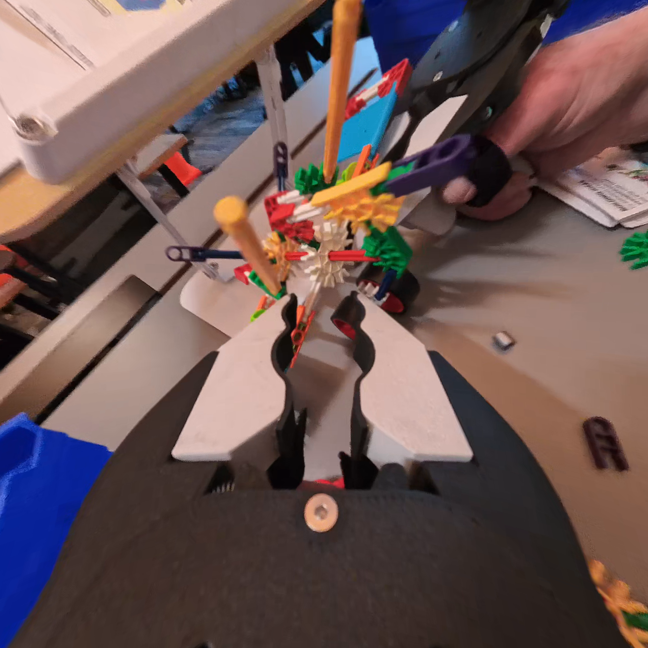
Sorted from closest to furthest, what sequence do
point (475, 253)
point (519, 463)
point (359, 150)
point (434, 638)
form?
point (434, 638)
point (519, 463)
point (359, 150)
point (475, 253)

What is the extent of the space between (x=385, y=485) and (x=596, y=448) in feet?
0.472

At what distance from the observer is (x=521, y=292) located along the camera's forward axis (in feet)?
0.624

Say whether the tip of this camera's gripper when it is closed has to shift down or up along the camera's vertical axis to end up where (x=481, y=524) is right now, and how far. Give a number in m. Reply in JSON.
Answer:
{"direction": "down", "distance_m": 0.051}

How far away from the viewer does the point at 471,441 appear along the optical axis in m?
0.065

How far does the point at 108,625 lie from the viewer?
0.124 feet

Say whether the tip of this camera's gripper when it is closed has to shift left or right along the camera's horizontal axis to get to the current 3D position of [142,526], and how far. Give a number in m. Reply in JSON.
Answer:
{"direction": "left", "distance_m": 0.034}

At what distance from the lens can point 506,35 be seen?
128 millimetres

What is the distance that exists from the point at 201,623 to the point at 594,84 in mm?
250

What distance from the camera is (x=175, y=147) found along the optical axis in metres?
1.358

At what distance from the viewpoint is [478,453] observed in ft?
0.206

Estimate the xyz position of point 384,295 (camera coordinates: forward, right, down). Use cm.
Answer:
(17.4, 3.9, -1.8)

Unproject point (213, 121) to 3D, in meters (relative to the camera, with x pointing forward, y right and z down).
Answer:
(3.662, -1.493, -2.725)

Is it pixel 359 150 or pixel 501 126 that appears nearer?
pixel 501 126

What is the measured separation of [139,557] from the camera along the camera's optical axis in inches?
1.73

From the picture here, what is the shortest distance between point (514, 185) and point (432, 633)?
0.756 ft

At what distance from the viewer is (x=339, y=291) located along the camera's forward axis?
0.243 metres

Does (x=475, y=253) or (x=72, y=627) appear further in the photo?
(x=475, y=253)

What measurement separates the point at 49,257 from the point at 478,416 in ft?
4.569

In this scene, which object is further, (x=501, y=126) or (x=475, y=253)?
(x=475, y=253)

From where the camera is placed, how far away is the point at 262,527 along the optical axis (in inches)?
1.86

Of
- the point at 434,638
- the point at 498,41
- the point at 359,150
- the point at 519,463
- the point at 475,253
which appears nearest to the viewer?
the point at 434,638

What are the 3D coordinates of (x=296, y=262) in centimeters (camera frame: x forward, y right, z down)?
(16.0, -1.6, -3.6)

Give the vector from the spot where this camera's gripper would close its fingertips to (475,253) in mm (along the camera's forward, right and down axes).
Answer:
(67, 122, -41)

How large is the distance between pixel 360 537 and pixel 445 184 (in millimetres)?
176

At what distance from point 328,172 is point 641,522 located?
21.0cm

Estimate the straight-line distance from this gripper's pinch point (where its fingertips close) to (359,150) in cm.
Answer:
10.1
